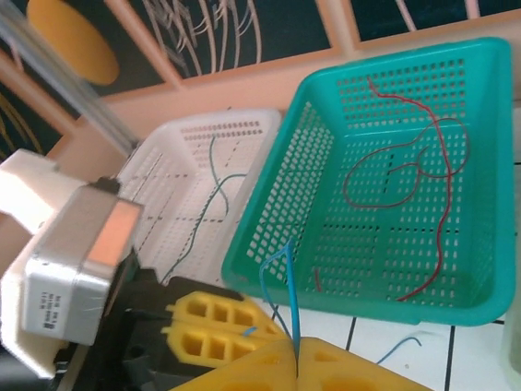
the white basket seen at x=167, y=177 is the destination; in depth from the camera, the teal basket seen at x=360, y=258 goes farther
In this photo, the way the white basket seen at x=167, y=177 must go, left or right, to reach the teal basket seen at x=360, y=258 is right.
Sliding the white basket seen at x=167, y=177 over to the teal basket seen at x=360, y=258 would move it in the image in this vertical direction: down.
